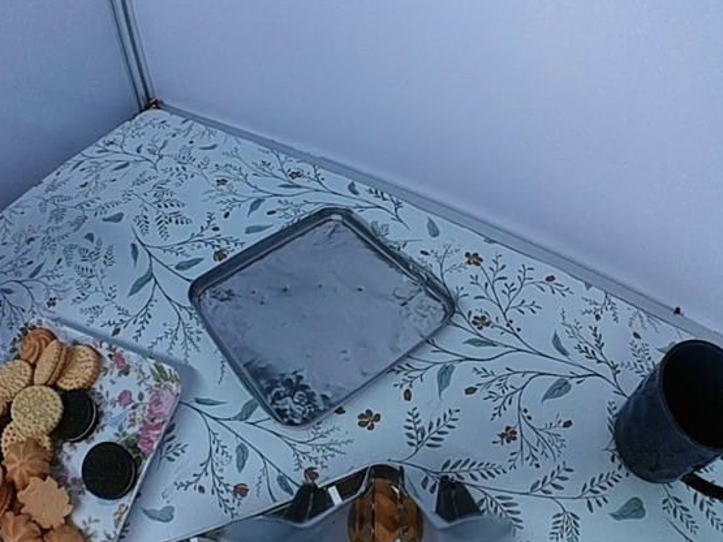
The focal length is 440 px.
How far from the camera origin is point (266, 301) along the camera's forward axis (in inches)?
15.70

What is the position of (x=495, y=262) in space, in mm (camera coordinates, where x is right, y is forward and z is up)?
(132, 426, 8)

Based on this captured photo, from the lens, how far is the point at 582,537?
250mm

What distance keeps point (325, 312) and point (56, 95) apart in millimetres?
599

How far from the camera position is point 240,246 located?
44.9 centimetres

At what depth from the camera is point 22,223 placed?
0.492 meters

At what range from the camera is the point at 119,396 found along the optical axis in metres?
0.330

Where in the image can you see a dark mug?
[684,417]

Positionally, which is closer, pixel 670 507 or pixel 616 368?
pixel 670 507

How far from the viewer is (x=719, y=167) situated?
0.927 ft

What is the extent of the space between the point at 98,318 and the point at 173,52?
44.9 centimetres

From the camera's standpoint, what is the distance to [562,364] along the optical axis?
347mm

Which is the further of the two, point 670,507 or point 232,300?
point 232,300

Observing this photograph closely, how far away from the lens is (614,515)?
0.257m

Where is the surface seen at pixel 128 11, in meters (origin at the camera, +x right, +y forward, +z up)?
(-0.394, 0.587, 0.433)

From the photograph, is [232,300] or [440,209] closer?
[232,300]

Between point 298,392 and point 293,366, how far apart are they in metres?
0.024

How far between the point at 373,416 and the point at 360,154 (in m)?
0.326
